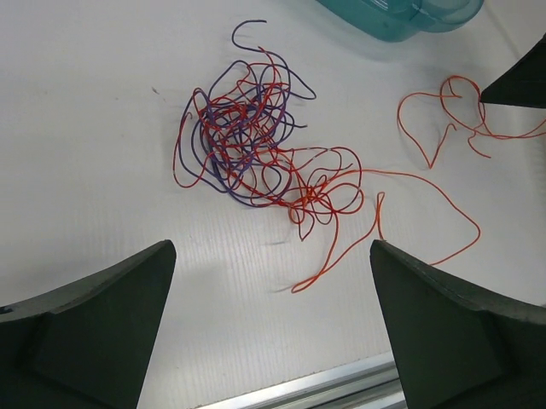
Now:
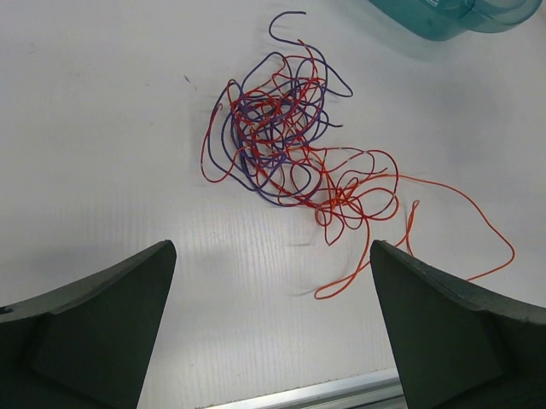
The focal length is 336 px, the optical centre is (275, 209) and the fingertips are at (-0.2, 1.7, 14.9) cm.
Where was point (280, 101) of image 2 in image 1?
[245, 107]
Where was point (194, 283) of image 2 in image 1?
[175, 288]
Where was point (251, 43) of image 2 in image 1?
[215, 53]
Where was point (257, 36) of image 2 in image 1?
[220, 45]
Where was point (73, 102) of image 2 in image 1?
[43, 119]
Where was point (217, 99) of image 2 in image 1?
[184, 108]
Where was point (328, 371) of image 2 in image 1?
[311, 364]
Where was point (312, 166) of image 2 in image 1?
[281, 166]
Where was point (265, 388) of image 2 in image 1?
[251, 385]
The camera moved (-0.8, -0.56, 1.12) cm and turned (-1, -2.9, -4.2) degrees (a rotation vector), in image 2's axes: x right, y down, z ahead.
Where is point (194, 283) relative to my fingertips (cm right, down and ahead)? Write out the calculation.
In image 1: (175, 288)
Lens distortion: small
With the camera's turn undone = (175, 288) rotated by (1, 2.9, 4.2) degrees = (188, 274)
Shift in y = 274 − 283 = -9 px, too small to triangulate
Depth by eye ≈ 26.9 cm
Right of the camera = (x − centre x) × depth ÷ focal length = (194 − 275) × 26.9 ÷ 336 = -6.5 cm
Down from the camera = (y − centre y) × depth ÷ focal length = (283 − 209) × 26.9 ÷ 336 = 5.9 cm
Offset = (right, down, depth) − fingertips = (-6.5, 5.9, 26.9) − (-0.2, 1.7, 14.9) = (-6.3, 4.2, 12.0) cm
Between the fingers? no
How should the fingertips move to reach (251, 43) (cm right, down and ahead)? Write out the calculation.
In image 1: (215, 53)
Lens distortion: small
With the camera's turn undone = (215, 53) rotated by (1, 2.9, 4.2) degrees = (244, 44)
Shift in x = 244 − 251 = -7 px, too small to triangulate
Depth by eye ≈ 30.8 cm
Right of the camera ≈ -2.2 cm
Down from the camera ≈ -15.4 cm
Offset = (right, down, depth) − fingertips = (-2.2, -15.4, 30.8) − (-0.2, 1.7, 14.9) = (-2.0, -17.1, 15.9) cm
Between the fingers? no
